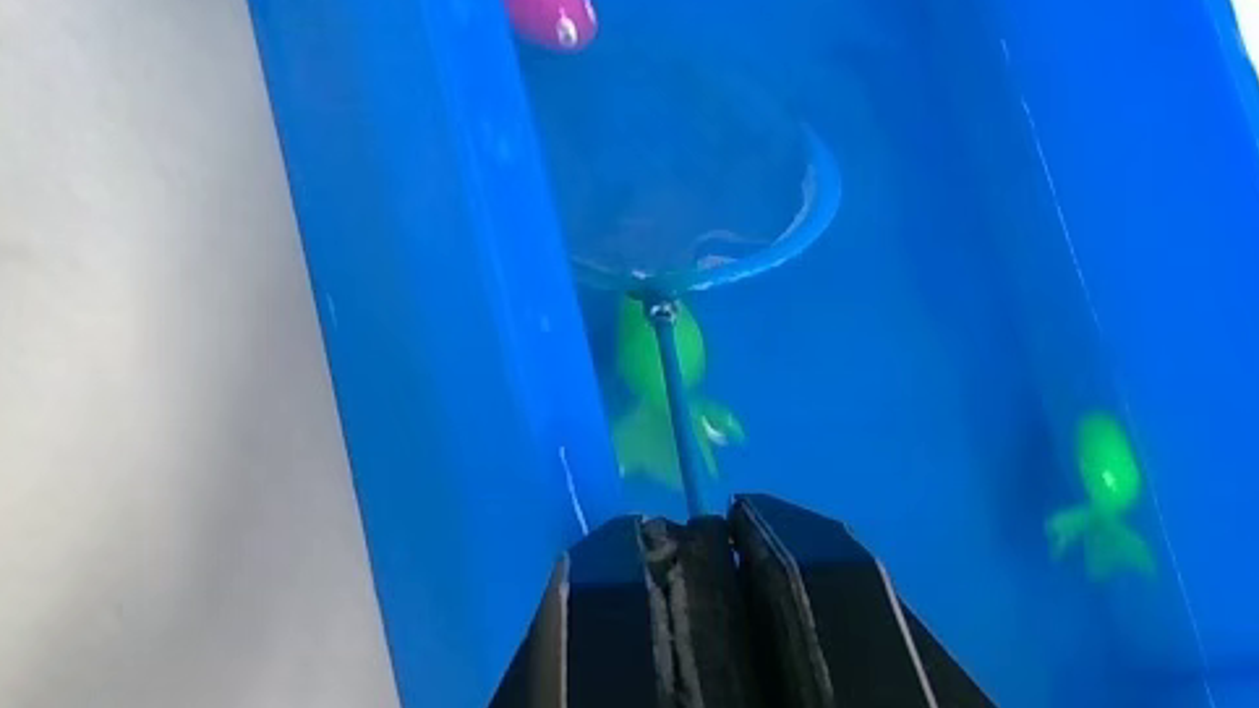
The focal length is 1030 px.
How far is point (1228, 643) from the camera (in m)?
0.228
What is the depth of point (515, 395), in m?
0.106
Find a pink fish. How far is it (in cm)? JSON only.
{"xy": [552, 14], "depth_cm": 18.5}
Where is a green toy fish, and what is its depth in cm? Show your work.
Position in the image: (1108, 471)
Edges: (1080, 420), (1104, 575)
Apparent span = sqrt((1104 - 1080)^2 + (575 - 420)^2) = 157 px
Actual span ≈ 3.7 cm
Distance = focal length * actual span / apparent span = 1030 * 3.7 / 157 = 24.3 cm
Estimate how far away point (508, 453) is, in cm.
11.2
